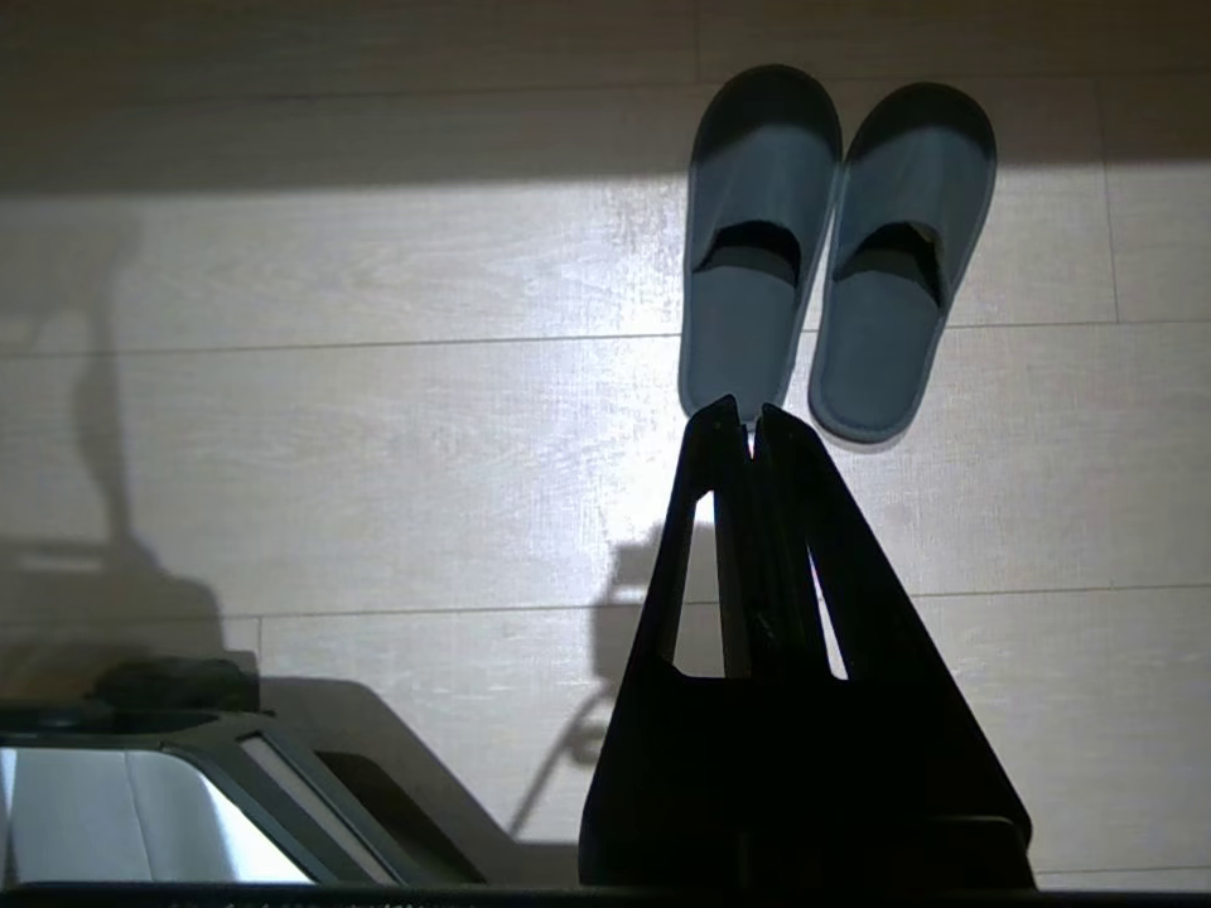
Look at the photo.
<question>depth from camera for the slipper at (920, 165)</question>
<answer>Looks like 55.8 cm.</answer>
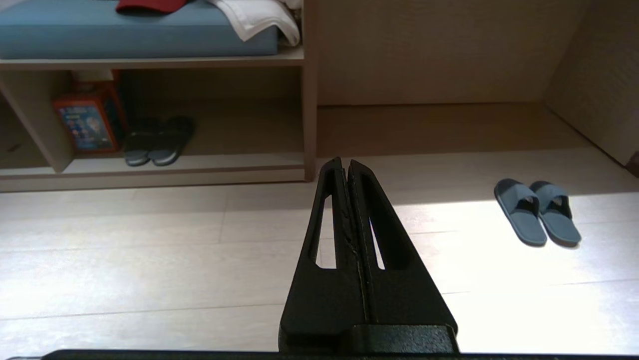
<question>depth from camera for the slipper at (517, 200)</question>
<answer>Looks like 100.0 cm.</answer>
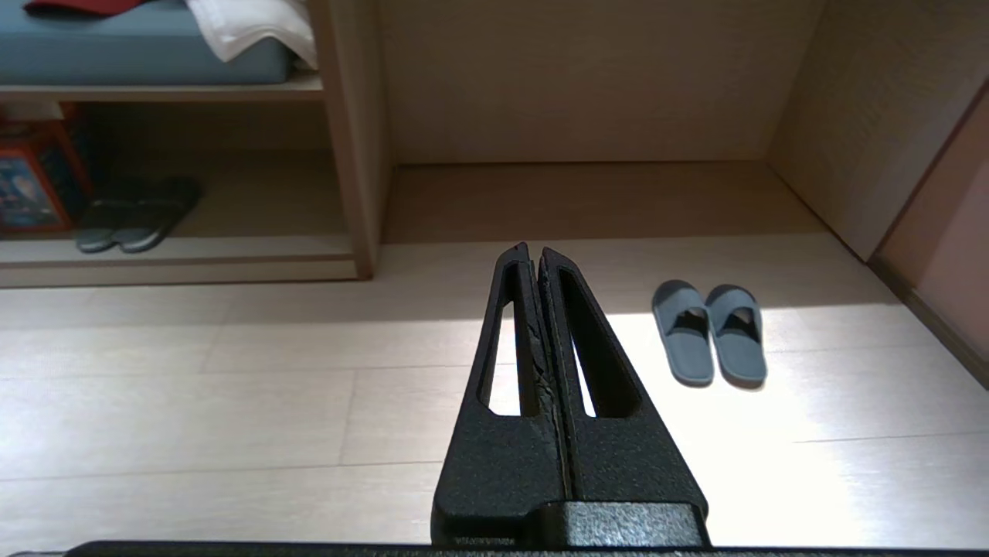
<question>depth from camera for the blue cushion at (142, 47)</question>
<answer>Looks like 81.4 cm.</answer>
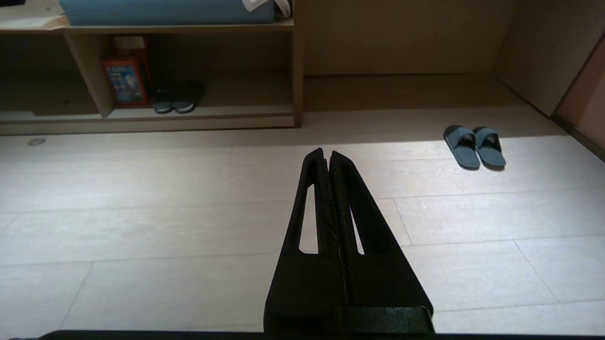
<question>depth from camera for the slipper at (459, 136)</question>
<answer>Looks like 123.3 cm.</answer>
